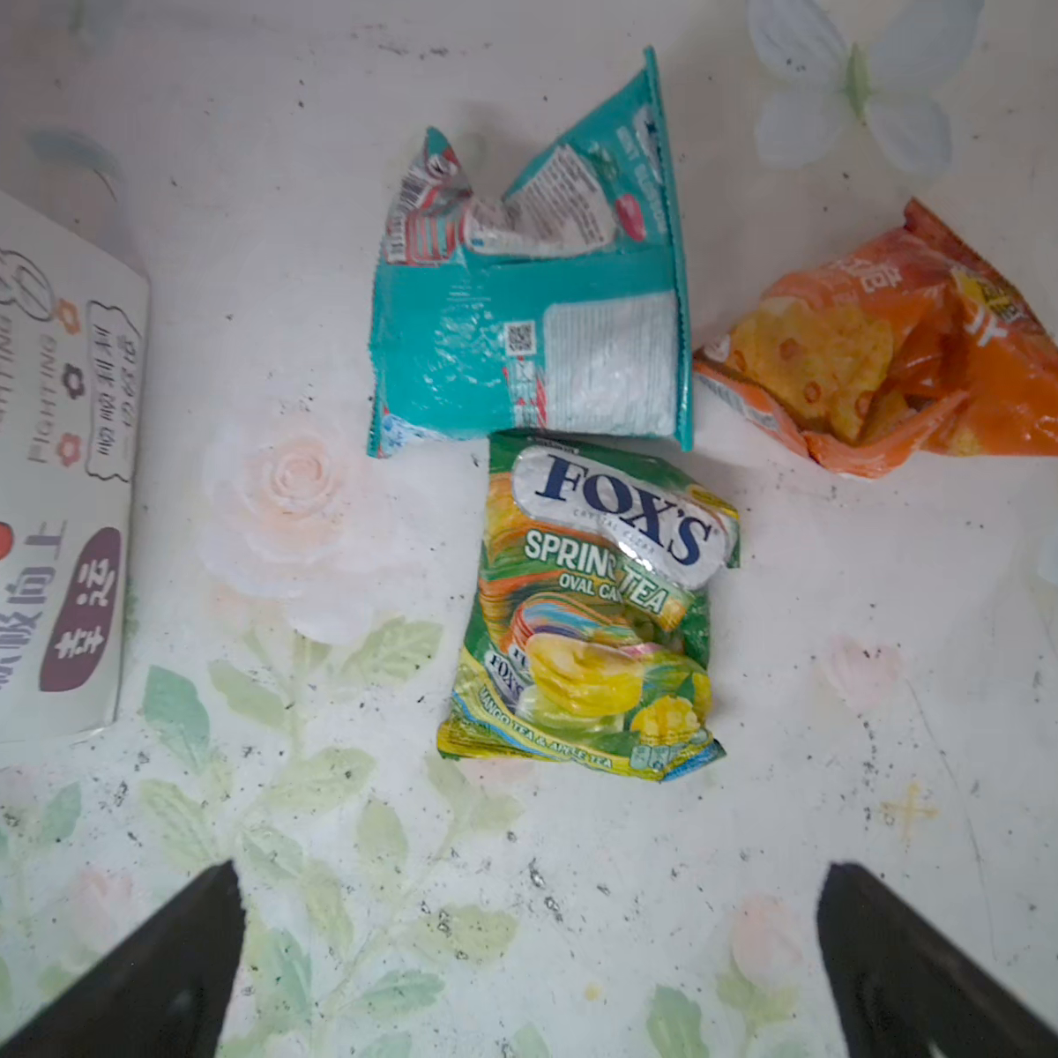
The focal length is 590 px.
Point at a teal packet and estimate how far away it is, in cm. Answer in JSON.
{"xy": [532, 292], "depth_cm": 22.4}
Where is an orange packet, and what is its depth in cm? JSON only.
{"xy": [891, 350], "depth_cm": 19.5}
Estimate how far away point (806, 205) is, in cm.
27.2
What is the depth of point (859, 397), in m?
0.201
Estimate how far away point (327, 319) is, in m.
0.287
